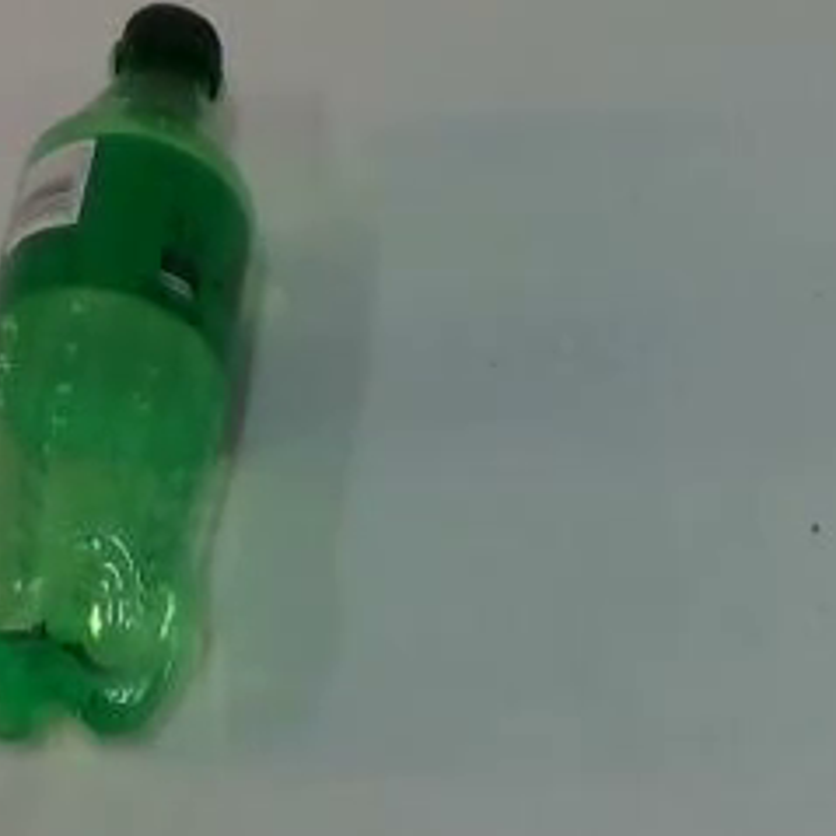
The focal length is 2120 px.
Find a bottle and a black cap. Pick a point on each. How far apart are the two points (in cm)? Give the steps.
Bottle: pixel (54, 589), depth ≈ 46.6 cm
Black cap: pixel (162, 36), depth ≈ 59.9 cm
Difference in the image plane ≈ 15.9 cm
Depth difference = 59.9 − 46.6 = 13.3 cm
Distance = √(difference in the image plane² + depth difference²) = √(15.9² + 13.3²) = 20.7 cm
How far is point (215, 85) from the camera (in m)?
0.61
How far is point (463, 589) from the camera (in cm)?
52.0
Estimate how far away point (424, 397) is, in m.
0.56
